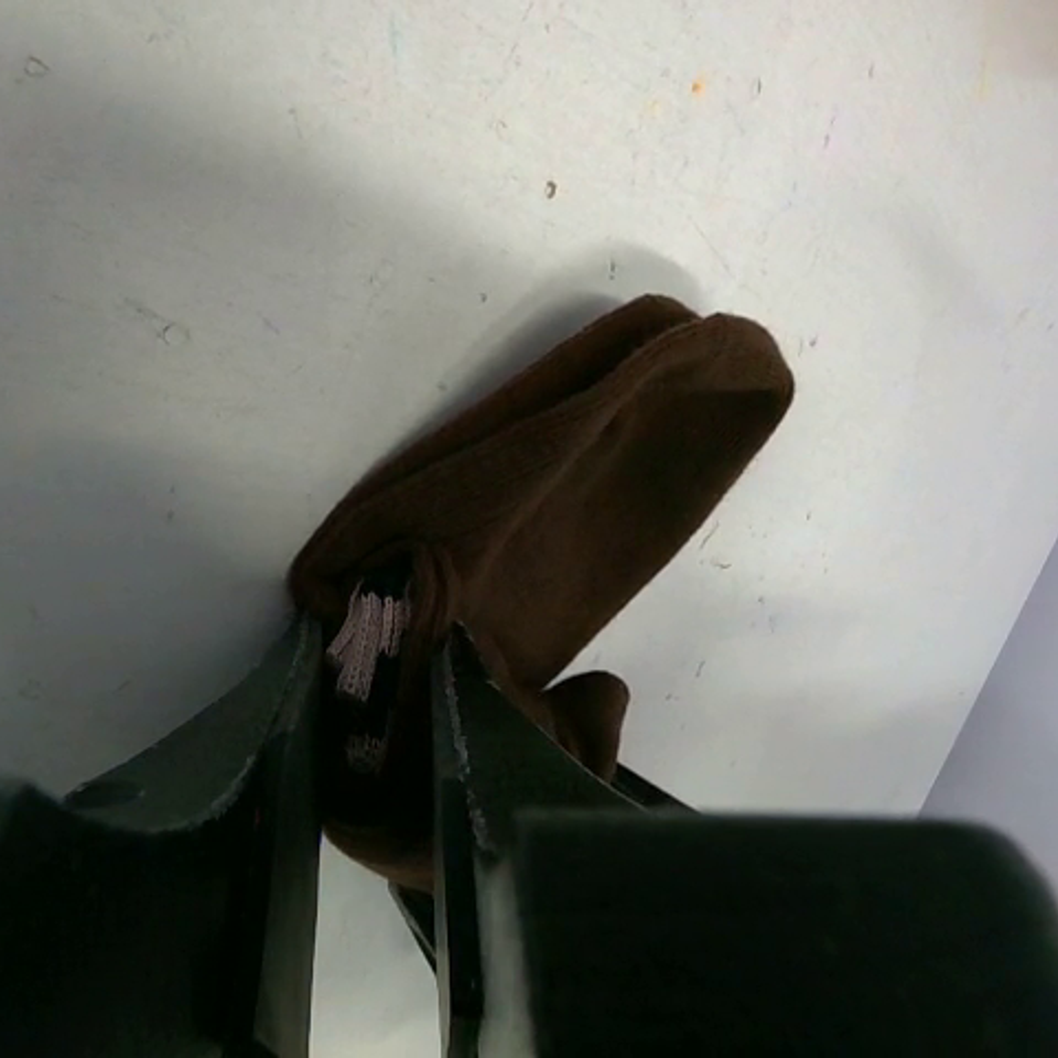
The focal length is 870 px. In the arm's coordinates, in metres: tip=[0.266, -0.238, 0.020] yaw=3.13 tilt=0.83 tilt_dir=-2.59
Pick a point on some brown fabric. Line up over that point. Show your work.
Brown fabric: at (459, 505)
Going straight down, the gripper lands at: (341, 608)
Gap right in the picture ≈ 0.017 m
Gap up in the picture ≈ 0.020 m
Picture right, in the arm's axes = (cos(yaw), sin(yaw)) = (cos(3.13), sin(3.13)) = (-1.000, 0.012)
Picture up, in the arm's axes = (-sin(yaw), cos(yaw)) = (-0.012, -1.000)
Move = gap right * picture right + gap up * picture up = 0.017 * (-1.000, 0.012) + 0.020 * (-0.012, -1.000) = (-0.017, -0.020) m
Target = tip + move = (0.266, -0.238) + (-0.017, -0.020) = (0.249, -0.258) m
Distance to move = sqrt((-0.017)^2 + (-0.020)^2) = 0.026 m
Lined up before the move (within 0.02 m)? 0.026 >= 0.02, so no
